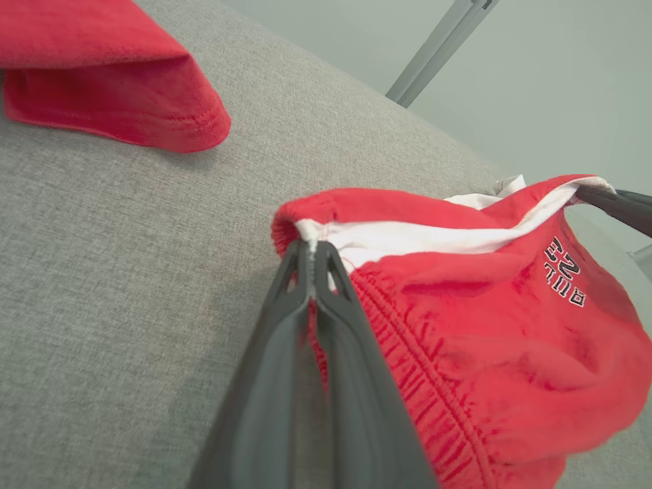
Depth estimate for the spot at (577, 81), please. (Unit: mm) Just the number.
656

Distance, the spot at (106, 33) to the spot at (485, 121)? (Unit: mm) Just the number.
771

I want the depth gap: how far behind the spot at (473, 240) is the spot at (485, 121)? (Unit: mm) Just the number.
529

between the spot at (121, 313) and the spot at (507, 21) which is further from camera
spot at (507, 21)

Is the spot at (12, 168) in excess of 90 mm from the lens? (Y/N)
Y

